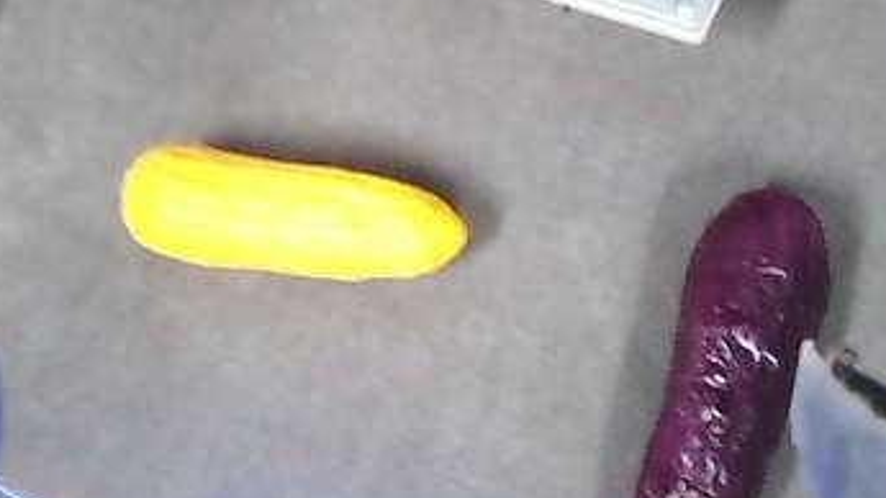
What's the vertical misalignment between the gripper heading and the dark purple eggplant seen at <728, 422>, seen in the wrist cam?
[A] 13 centimetres up
[B] 13 centimetres down
Answer:
B
How far ahead along the tool axis is the dark purple eggplant seen at <728, 422> from the TCP?
[A] 9 centimetres
[B] 19 centimetres
[C] 38 centimetres
Answer:
B
How far left or right should I steer the arm to line up with the dark purple eggplant seen at <728, 422>?
[A] 10 centimetres to the left
[B] 10 centimetres to the right
Answer:
B
Test item: indicate whether the corn cob seen at <296, 216> is located left or right of the gripper.
[A] right
[B] left
Answer:
B
Determine the axial distance between the fingertips and the corn cob seen at <296, 216>.
[A] 14 centimetres
[B] 26 centimetres
Answer:
B
